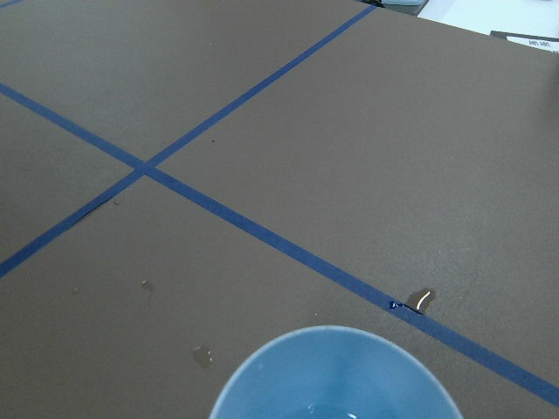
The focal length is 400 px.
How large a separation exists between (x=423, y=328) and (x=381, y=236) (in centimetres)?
6.6

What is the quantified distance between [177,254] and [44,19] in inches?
16.79

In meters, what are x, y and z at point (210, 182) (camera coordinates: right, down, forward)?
(-0.052, -0.019, 0.304)

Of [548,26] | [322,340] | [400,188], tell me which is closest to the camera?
[322,340]

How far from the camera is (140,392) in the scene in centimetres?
20.2

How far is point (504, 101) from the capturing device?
0.381m

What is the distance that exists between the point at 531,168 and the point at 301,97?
8.02 inches

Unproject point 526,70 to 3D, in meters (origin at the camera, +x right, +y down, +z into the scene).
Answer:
(0.259, -0.145, 0.422)

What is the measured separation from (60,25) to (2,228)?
1.079ft

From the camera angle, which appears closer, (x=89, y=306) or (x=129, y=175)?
(x=89, y=306)

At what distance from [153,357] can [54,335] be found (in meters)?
0.058

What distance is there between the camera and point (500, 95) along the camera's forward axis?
388mm

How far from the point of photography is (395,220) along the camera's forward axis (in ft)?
0.917

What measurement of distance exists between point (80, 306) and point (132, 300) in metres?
0.029

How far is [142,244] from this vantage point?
26.4 cm

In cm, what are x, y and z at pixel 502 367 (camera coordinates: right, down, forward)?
(11.7, 8.4, 21.1)

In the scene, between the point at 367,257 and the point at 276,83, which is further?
the point at 276,83

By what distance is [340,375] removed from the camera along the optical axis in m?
0.155

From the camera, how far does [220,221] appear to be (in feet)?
0.912

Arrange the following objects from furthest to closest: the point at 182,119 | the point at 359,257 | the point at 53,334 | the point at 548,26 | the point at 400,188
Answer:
the point at 548,26
the point at 182,119
the point at 400,188
the point at 359,257
the point at 53,334

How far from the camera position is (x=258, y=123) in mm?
355

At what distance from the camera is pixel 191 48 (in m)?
0.450

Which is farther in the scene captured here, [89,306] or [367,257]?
[367,257]
